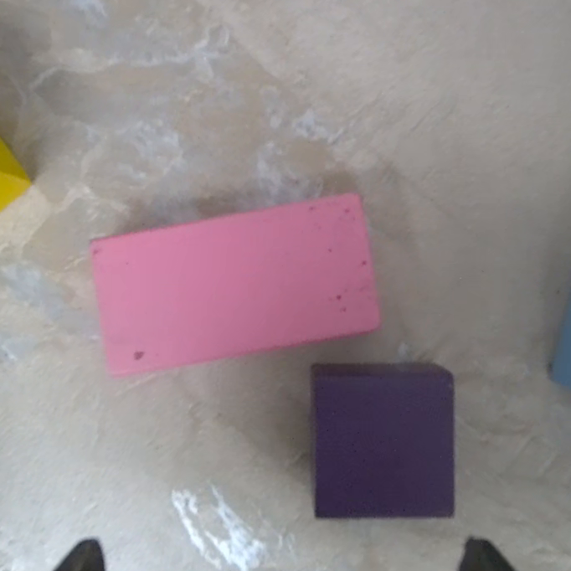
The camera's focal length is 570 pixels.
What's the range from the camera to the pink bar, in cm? 12.4
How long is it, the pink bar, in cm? 6.1
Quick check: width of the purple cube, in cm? 3.1
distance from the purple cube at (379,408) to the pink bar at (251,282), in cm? 3.8
